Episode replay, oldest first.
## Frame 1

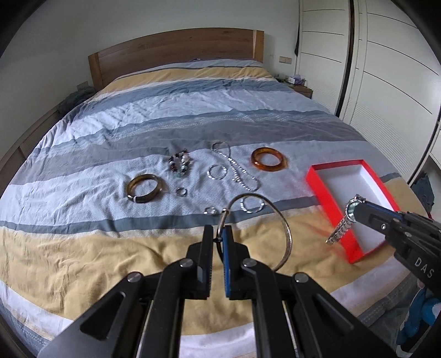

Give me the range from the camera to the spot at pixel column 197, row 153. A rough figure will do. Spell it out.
three hundred ninety millimetres
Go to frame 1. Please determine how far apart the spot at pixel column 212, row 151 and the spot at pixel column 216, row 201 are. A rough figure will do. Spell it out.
one hundred forty-five millimetres
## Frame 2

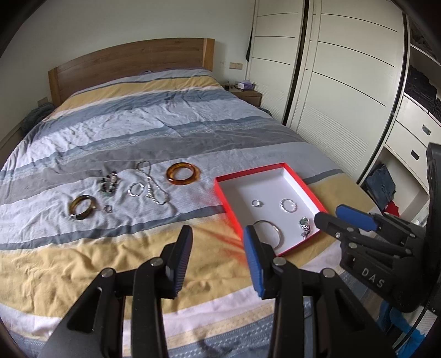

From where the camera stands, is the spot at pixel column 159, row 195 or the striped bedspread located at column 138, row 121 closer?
the spot at pixel column 159, row 195
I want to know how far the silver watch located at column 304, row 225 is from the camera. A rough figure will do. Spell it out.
three hundred twenty-five millimetres
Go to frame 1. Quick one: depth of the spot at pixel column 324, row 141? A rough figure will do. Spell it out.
four hundred thirty-four millimetres
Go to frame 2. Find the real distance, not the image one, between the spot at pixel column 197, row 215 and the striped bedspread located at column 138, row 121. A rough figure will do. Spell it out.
five hundred seventy-nine millimetres
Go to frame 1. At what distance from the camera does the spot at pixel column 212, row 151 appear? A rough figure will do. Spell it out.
three hundred ninety-four millimetres
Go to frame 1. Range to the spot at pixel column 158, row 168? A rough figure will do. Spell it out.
three hundred fifty-six millimetres
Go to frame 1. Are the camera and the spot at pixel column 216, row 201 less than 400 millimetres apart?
yes
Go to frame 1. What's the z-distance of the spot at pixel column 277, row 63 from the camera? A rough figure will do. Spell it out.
one thousand five hundred six millimetres
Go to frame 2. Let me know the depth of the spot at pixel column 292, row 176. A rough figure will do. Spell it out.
four hundred eight millimetres
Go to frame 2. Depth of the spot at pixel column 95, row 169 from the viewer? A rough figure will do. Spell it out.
four hundred one millimetres
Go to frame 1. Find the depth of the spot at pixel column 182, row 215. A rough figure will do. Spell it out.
two hundred seventy-three millimetres
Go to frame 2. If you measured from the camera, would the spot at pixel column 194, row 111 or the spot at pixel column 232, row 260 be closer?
the spot at pixel column 232, row 260
